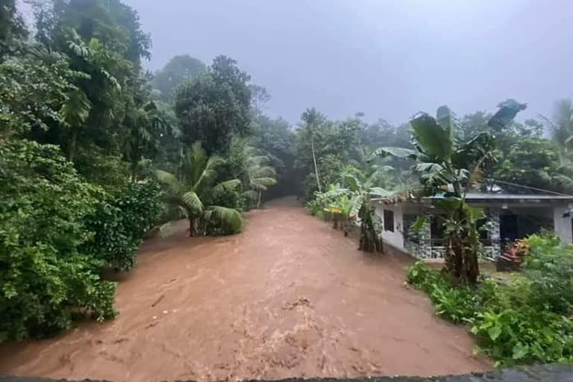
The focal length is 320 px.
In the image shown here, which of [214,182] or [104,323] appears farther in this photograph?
[214,182]

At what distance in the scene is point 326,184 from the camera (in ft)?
72.2

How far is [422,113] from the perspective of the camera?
7.02m

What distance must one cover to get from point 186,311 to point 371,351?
355cm

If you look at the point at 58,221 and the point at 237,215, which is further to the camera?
the point at 237,215

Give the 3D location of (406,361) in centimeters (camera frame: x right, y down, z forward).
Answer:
(170, 242, 458)

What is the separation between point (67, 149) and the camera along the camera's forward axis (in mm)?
8023

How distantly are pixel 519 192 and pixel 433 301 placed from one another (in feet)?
23.4

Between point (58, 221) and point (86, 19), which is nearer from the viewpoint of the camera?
point (58, 221)

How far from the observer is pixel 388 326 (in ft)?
18.3

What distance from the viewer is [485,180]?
365 inches

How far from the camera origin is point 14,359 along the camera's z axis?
4.84 m

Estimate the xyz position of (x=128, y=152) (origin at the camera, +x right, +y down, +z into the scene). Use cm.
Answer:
(-552, -134, 1128)

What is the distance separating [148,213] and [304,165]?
18141 mm

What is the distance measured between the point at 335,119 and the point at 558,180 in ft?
54.0

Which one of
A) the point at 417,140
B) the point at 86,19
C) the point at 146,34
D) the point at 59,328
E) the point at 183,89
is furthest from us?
the point at 183,89

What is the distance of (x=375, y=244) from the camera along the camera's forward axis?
1025 centimetres

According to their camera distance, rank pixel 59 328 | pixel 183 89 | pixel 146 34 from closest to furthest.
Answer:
pixel 59 328, pixel 146 34, pixel 183 89

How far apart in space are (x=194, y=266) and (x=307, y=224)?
28.0 ft

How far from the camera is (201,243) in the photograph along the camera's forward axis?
39.1ft

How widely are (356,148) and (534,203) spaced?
15354mm

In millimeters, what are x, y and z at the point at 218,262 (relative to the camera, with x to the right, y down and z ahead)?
(-1963, 2070, 9281)

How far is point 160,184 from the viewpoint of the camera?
12148mm
